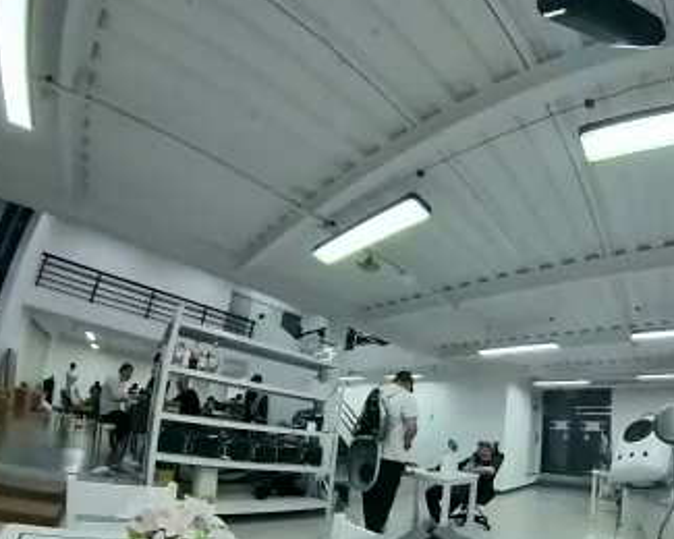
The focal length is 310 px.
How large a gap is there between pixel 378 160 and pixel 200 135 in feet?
4.230

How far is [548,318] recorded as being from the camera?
3.613 metres

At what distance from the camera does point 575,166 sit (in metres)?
1.717

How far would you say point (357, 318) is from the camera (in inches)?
181.33

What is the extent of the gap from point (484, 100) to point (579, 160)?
0.783m

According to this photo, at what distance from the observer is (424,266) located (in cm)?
334.1

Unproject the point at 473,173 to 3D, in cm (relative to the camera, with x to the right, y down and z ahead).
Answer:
(89.6, -70.9, 208.3)

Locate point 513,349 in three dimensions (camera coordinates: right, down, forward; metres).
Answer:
(2.486, 1.041, 3.873)

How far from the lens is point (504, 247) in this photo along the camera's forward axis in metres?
2.688

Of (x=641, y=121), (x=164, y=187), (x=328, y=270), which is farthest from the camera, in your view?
(x=328, y=270)

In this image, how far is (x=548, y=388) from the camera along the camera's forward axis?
15.479 feet

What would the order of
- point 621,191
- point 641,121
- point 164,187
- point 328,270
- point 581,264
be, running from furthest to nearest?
point 328,270 > point 164,187 > point 581,264 > point 621,191 > point 641,121

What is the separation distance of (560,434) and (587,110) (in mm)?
5432

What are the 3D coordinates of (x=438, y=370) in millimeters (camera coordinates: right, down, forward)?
(1914, 1882, 5543)

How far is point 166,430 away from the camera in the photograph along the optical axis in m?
2.560

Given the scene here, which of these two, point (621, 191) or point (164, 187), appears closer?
point (621, 191)

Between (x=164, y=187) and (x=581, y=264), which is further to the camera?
(x=164, y=187)

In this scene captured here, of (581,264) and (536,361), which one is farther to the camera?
(536,361)

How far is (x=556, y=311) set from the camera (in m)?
3.380

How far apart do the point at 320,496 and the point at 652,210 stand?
14.855 ft

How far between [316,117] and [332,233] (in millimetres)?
1218

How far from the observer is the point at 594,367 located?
404.6 centimetres

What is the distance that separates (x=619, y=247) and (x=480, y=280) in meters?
1.507
